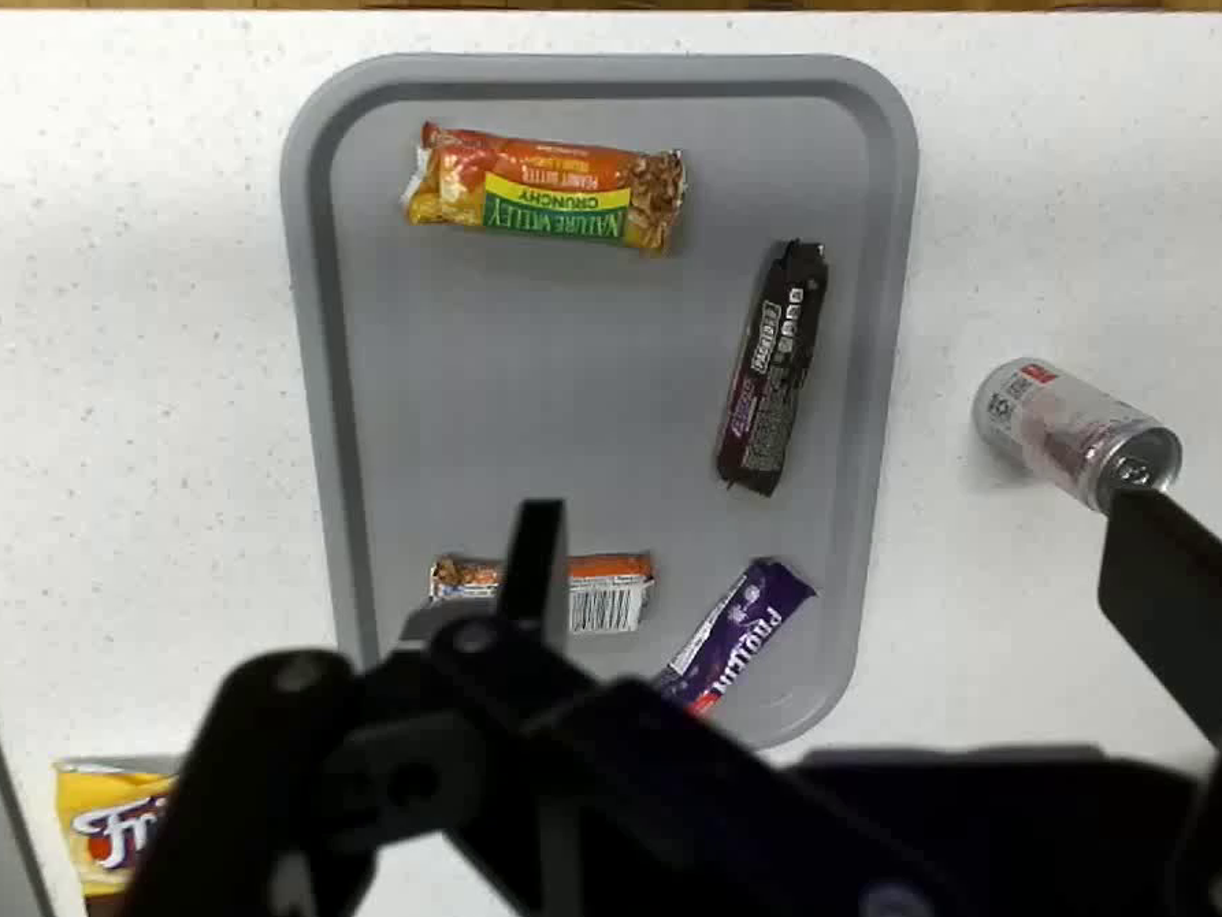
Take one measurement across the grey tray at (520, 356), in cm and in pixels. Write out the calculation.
Physical span ≈ 31.1 cm
Opposite edges: (301, 339), (886, 412)
Span in the image = √((886 - 301)² + (412 - 339)²) = 590 px
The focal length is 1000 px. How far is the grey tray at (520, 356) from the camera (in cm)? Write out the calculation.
Depth = focal length × physical span / span in the image = 1000 × 31.1 / 590 = 52.7 cm
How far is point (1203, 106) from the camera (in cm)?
56.2
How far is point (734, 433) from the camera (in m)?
0.530
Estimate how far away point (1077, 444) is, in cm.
52.4
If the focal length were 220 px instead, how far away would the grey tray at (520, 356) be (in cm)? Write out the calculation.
Depth = focal length × physical span / span in the image = 220 × 31.1 / 590 = 11.6 cm
